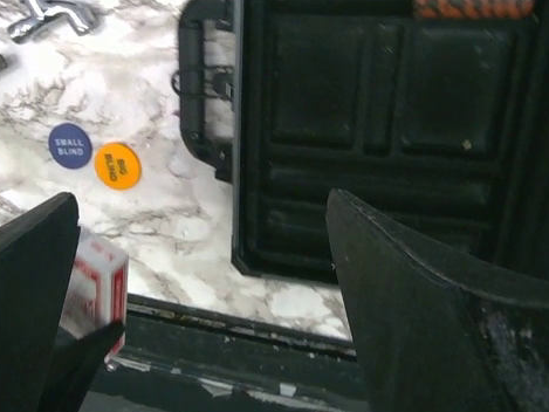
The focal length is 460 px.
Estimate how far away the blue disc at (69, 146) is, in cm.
46.0
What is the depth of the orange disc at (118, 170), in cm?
47.0
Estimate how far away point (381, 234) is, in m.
0.101
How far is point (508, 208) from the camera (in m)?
0.326
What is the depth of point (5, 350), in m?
0.098
